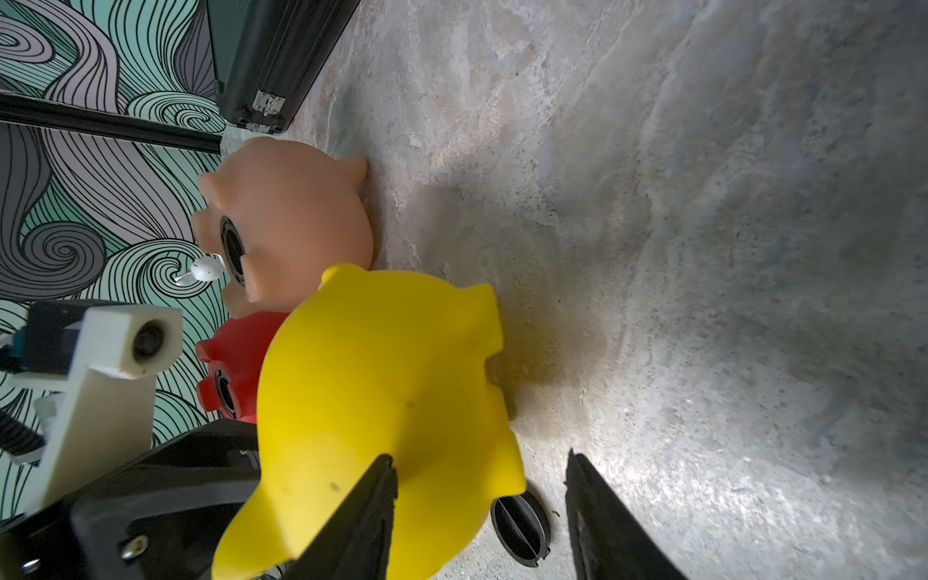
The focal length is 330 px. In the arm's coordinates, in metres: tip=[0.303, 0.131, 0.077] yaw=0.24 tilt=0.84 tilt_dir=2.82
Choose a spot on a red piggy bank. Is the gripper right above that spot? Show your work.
Red piggy bank: at (236, 361)
Spot straight below the gripper: (586, 398)
Offset right in the image: about -0.265 m
Offset up in the image: about -0.020 m (measured parallel to the ground, though from here the point appears above the landing spot)
Image right, in the arm's axes = (cos(yaw), sin(yaw)) = (cos(0.24), sin(0.24)) = (0.971, 0.238)
Image up, in the arm's axes = (-sin(yaw), cos(yaw)) = (-0.238, 0.971)
Move = offset right * image right + offset up * image up = -0.265 * (0.971, 0.238) + (-0.020) * (-0.238, 0.971) = (-0.253, -0.082) m
New position = tip + move = (0.303, 0.131) + (-0.253, -0.082) = (0.050, 0.049) m
Length of the move = sqrt((-0.253)^2 + (-0.082)^2) = 0.266 m
Lined up (within 0.02 m)? 0.266 >= 0.02, so no
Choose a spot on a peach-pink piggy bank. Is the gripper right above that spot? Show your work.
Peach-pink piggy bank: at (296, 221)
Spot straight below the gripper: (586, 398)
Offset right in the image: about -0.157 m
Offset up in the image: about 0.082 m
Image right, in the arm's axes = (cos(yaw), sin(yaw)) = (cos(0.24), sin(0.24)) = (0.971, 0.238)
Image up, in the arm's axes = (-sin(yaw), cos(yaw)) = (-0.238, 0.971)
Move = offset right * image right + offset up * image up = -0.157 * (0.971, 0.238) + 0.082 * (-0.238, 0.971) = (-0.172, 0.042) m
New position = tip + move = (0.303, 0.131) + (-0.172, 0.042) = (0.131, 0.173) m
Length of the move = sqrt((-0.172)^2 + 0.042^2) = 0.177 m
Lined up (within 0.02 m)? 0.177 >= 0.02, so no
